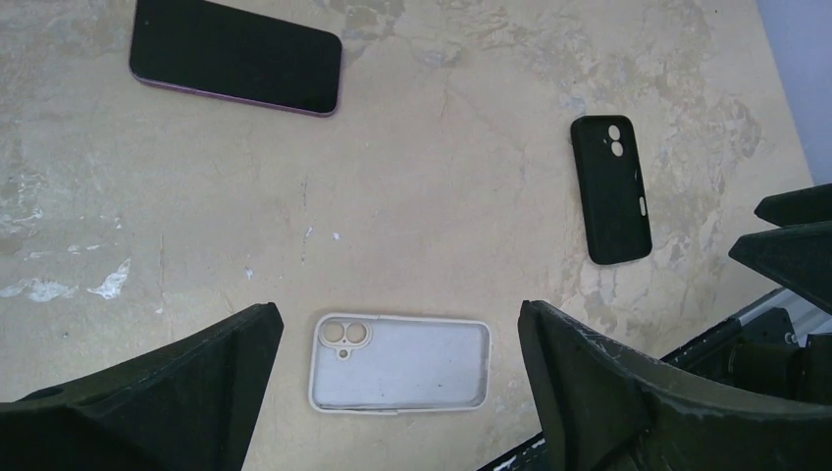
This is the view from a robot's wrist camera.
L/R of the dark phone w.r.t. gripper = left
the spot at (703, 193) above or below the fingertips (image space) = above
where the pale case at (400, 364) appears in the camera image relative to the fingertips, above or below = below
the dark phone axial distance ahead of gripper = 23.6 centimeters
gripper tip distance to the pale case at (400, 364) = 21.2 centimeters
